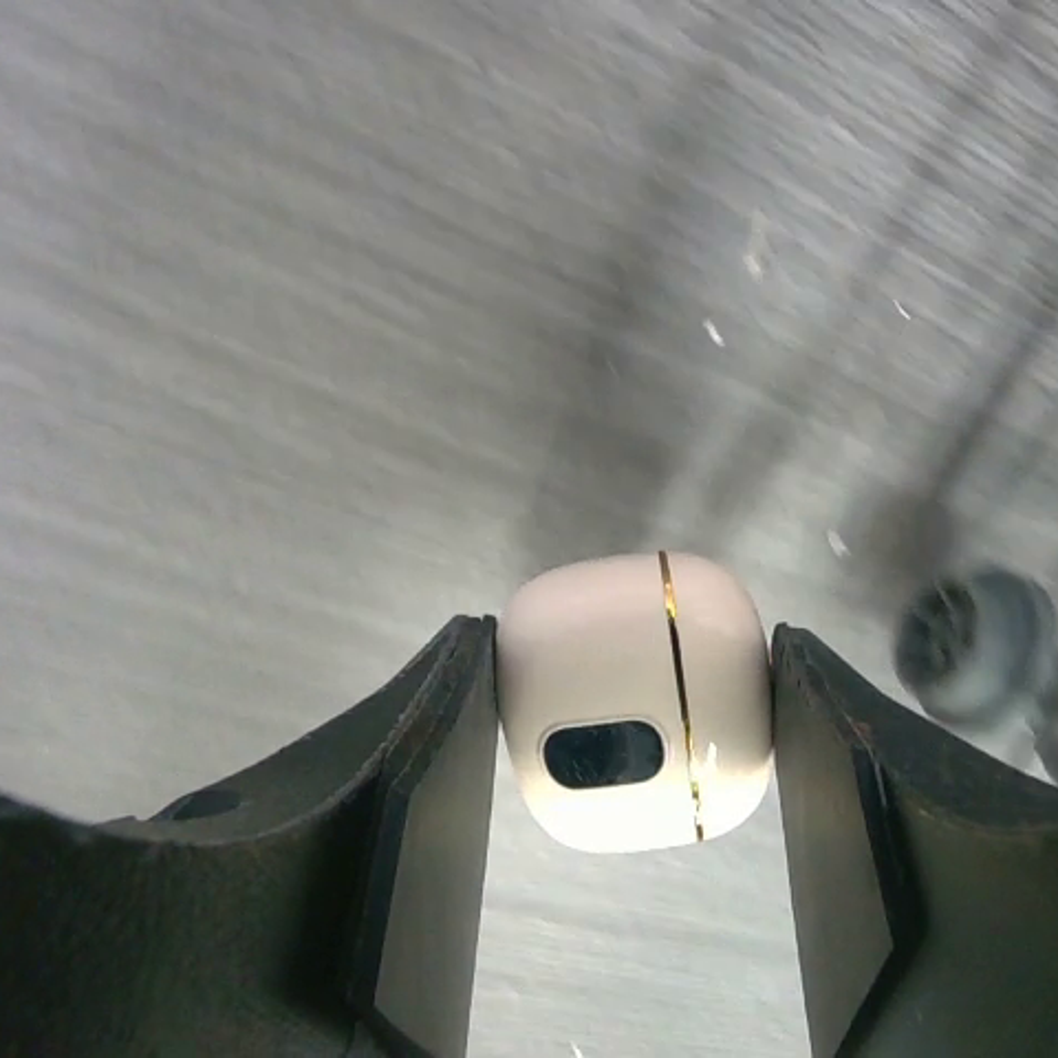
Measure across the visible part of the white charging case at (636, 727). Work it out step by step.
Physical size ≈ 5.1 cm
Endpoints: (623, 556), (646, 850)
Size in the image = √((646 − 623)² + (850 − 556)²) = 295 px
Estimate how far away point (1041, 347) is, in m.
0.177
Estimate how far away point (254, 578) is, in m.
0.172
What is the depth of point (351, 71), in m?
0.136
